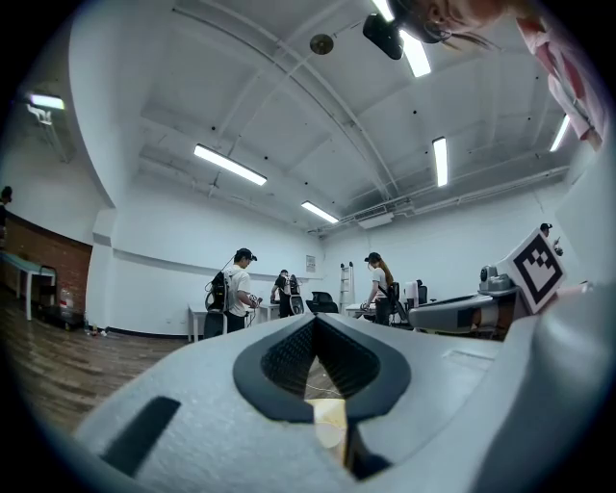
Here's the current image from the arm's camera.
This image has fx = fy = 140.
What depth would a depth sensor at the camera report for the cap at pixel (372,257)?
7.6 feet
Measure point (344,264) to point (254,272), straight line.
9.2 feet
Tell me which of the ladder and point (207,262) sits nearer to the lens.
point (207,262)
Check whether the camera can see a backpack.
yes
